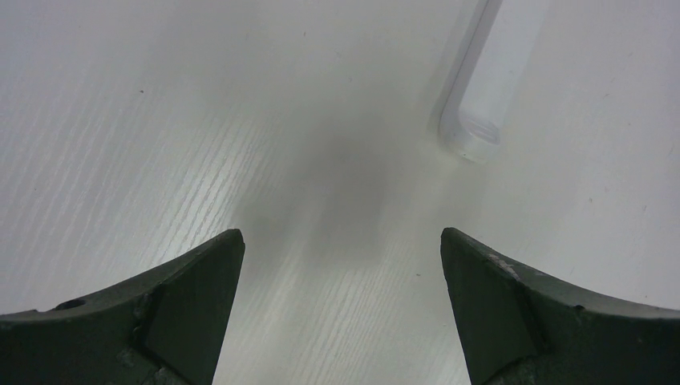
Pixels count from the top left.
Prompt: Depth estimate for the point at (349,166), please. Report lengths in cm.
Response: 20.1 cm or so.

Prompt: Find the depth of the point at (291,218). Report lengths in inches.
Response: 7.7 in or so.

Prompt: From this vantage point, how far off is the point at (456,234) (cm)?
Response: About 13.4 cm.

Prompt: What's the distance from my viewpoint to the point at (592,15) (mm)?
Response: Its depth is about 222 mm.

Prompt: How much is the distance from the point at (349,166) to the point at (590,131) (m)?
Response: They're about 0.163 m apart.

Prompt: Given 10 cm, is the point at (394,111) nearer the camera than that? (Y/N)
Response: N

